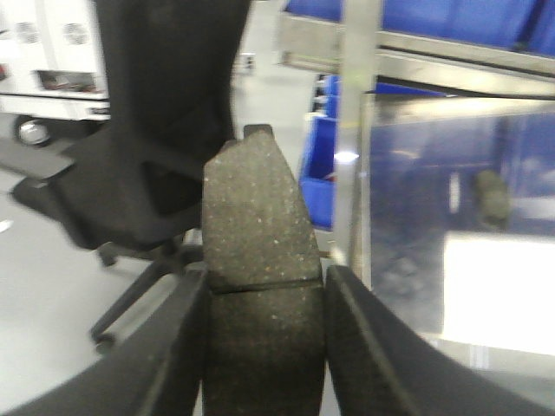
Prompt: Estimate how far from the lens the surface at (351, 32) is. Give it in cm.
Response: Depth: 77.2 cm.

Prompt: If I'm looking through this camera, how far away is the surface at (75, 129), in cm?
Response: Around 205.4 cm.

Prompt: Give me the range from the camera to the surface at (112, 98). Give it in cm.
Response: Roughly 73.0 cm.

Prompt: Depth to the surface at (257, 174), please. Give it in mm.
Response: Maybe 119 mm.

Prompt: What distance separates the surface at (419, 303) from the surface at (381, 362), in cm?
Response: Roughly 39.0 cm.

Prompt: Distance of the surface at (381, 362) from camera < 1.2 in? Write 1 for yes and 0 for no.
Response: 0

